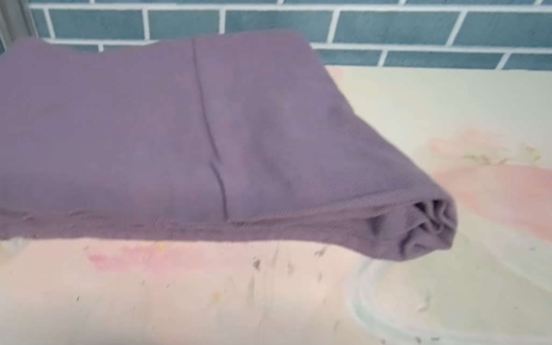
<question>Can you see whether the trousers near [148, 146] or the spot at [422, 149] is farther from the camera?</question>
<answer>spot at [422, 149]</answer>
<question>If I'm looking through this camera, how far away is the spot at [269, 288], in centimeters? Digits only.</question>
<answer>22</answer>
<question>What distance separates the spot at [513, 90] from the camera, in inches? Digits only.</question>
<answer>17</answer>
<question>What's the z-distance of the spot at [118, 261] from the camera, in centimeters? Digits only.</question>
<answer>21</answer>
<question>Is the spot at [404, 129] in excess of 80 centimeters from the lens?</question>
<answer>No.</answer>
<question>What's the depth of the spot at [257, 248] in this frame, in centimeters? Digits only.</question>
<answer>24</answer>
